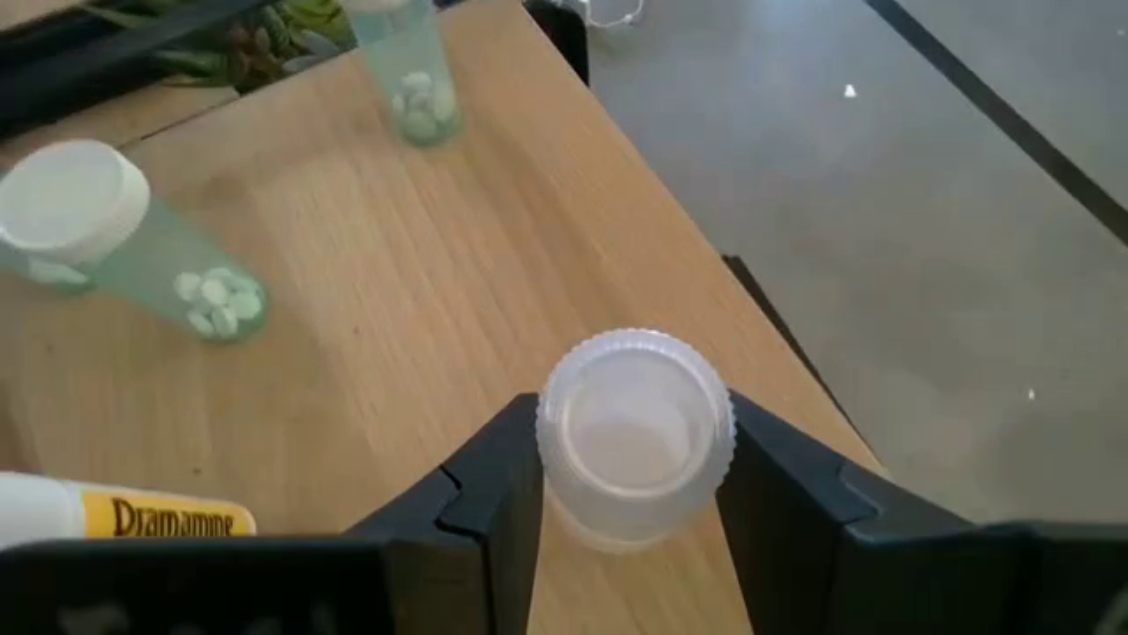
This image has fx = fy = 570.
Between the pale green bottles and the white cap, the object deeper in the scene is the pale green bottles.
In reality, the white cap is 3.2cm wide.
